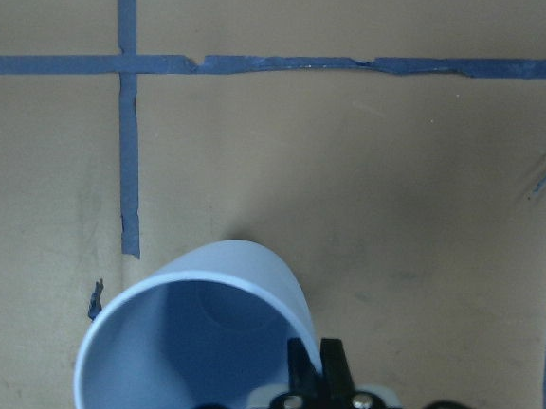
From this vantage point, how far off is pixel (341, 20)? Reply in plain English.
Answer: 224 millimetres, roughly.
Tell me the distance from the camera to pixel (204, 168). Reply in plain English.
Answer: Roughly 238 millimetres from the viewpoint.
Depth to pixel (87, 259), please. Reply in plain English.
Answer: Estimated at 249 millimetres.
I'd like the distance from the camera to pixel (83, 337). Reply in plain English.
Answer: It's roughly 255 millimetres from the lens.
How far is pixel (341, 20) from pixel (298, 191)? Reply in plain English.
Answer: That's roughly 91 millimetres.
Distance between pixel (204, 168) and pixel (83, 337) please
Reply in plain English.
Answer: My estimate is 121 millimetres.
